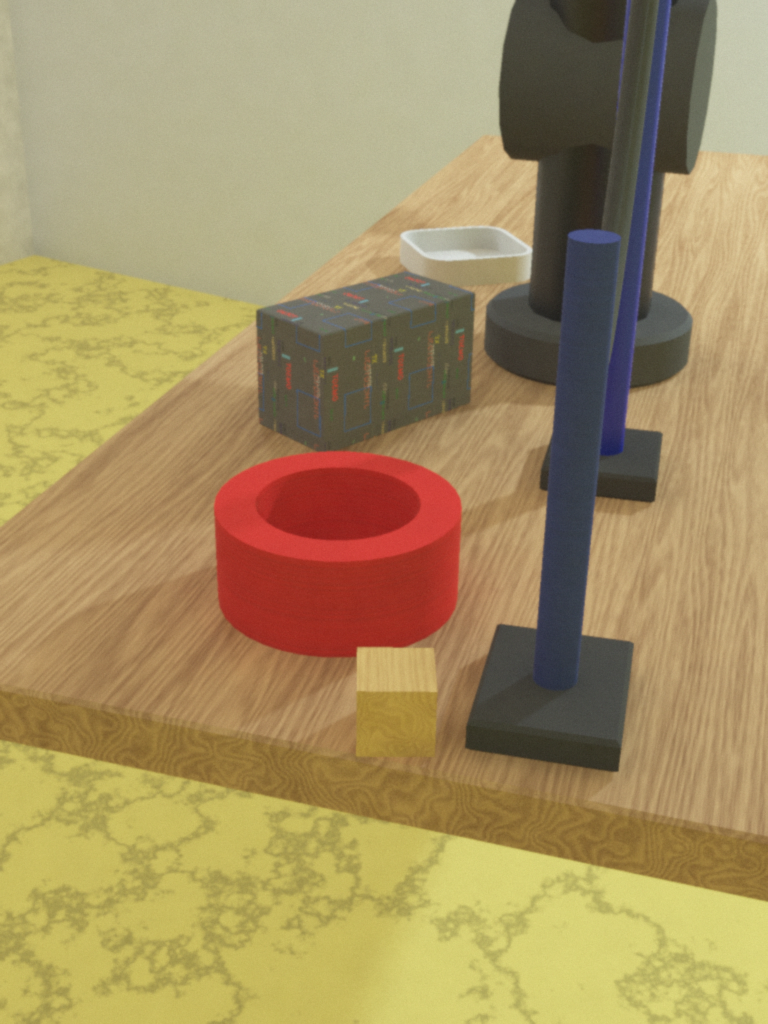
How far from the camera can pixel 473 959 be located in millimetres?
1631

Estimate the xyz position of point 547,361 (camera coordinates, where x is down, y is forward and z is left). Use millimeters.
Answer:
(-99, 865, -107)

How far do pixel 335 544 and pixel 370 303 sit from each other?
0.851 feet

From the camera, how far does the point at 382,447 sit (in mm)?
780

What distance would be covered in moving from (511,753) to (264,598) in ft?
0.430

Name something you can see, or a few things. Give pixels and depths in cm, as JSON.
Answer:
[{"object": "cube", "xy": [396, 702], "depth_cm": 50.3}]

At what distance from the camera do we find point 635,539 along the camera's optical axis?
681 millimetres

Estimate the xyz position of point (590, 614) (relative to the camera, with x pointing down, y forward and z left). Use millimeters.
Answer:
(48, 613, -96)

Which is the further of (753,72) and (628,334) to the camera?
(753,72)

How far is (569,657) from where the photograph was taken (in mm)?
525

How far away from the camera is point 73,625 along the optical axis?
59.7cm

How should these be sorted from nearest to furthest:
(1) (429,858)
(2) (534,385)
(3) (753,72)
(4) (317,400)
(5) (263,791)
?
(5) (263,791), (4) (317,400), (2) (534,385), (1) (429,858), (3) (753,72)

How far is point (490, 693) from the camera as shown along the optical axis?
0.528 m

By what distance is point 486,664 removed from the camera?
0.549 m

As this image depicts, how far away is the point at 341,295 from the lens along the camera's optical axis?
801 mm

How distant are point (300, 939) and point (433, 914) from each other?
0.573 feet

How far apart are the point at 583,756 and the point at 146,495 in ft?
1.024
